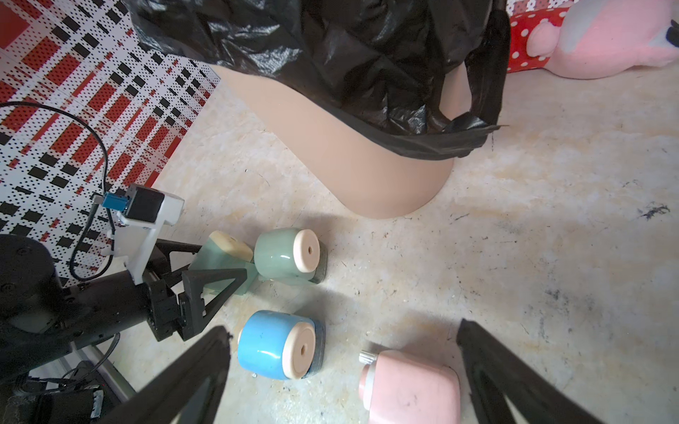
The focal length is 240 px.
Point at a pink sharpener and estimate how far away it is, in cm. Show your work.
Location: (408, 390)
Edges: (359, 387), (459, 387)
Apparent span = 459 - 359 = 100 px
True span ≈ 7.9 cm
Distance = focal length × true span / apparent span = 240 × 7.9 / 100 = 19.0 cm
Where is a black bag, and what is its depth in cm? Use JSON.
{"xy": [366, 56], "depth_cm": 12.8}
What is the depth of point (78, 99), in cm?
53.5
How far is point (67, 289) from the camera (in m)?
0.23
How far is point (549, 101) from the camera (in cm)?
32.1
